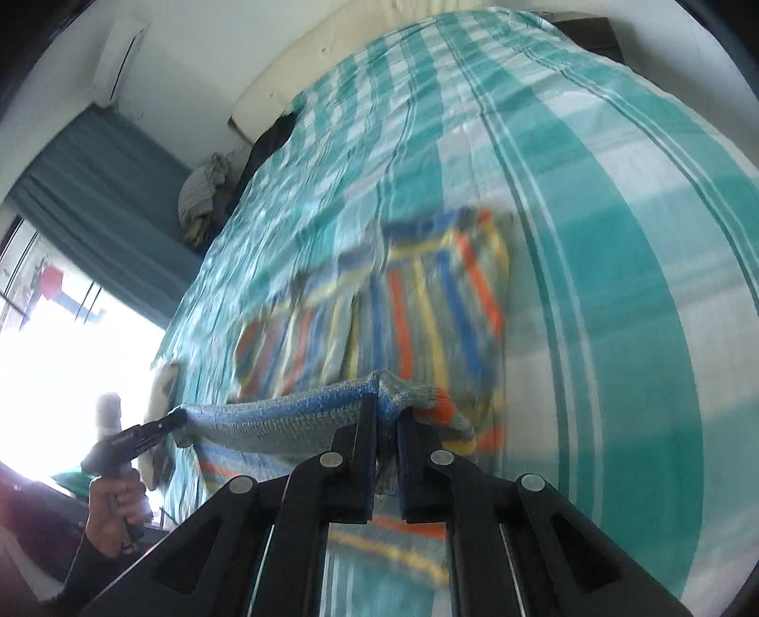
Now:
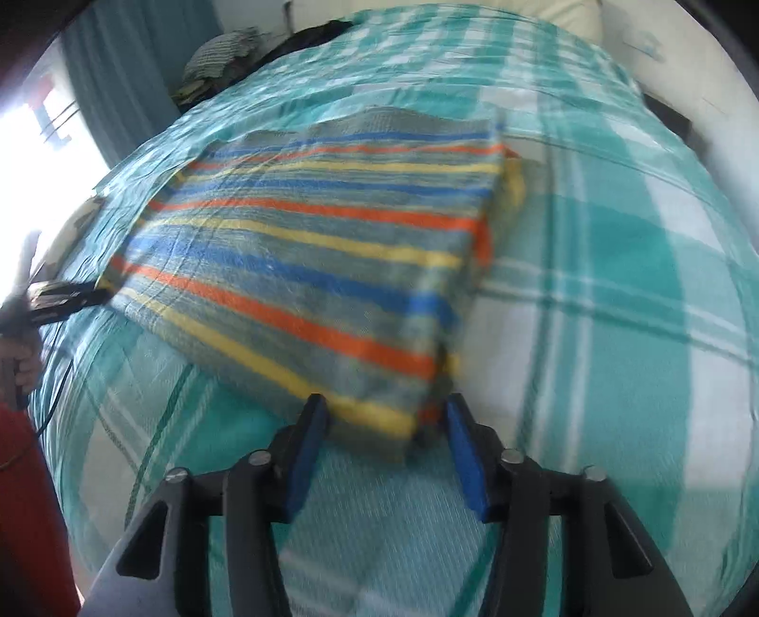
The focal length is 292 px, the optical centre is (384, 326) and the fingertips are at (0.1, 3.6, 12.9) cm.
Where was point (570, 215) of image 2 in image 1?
[549, 248]
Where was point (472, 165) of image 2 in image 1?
[465, 251]
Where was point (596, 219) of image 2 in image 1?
[569, 239]
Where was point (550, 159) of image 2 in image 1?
[517, 199]
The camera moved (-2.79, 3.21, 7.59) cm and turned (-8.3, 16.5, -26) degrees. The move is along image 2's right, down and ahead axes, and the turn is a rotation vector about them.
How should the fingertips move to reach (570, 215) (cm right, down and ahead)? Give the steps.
In image 1: (549, 248)
Lens distortion: too large to triangulate
Depth by eye ≈ 14.9 cm
Right of the camera ≈ 11.9 cm
Down from the camera ≈ -7.1 cm
From the fingertips = (right, down, depth) - fingertips = (11.9, -7.1, 14.9) - (0.1, 3.6, 12.9) = (11.8, -10.7, 2.0) cm
Between the fingers? no
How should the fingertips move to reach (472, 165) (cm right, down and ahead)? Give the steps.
In image 1: (465, 251)
Lens distortion: too large to triangulate
Depth by eye ≈ 17.4 cm
Right of the camera ≈ 6.1 cm
Down from the camera ≈ -11.2 cm
From the fingertips = (right, down, depth) - fingertips = (6.1, -11.2, 17.4) - (0.1, 3.6, 12.9) = (6.0, -14.8, 4.5) cm
Between the fingers? no
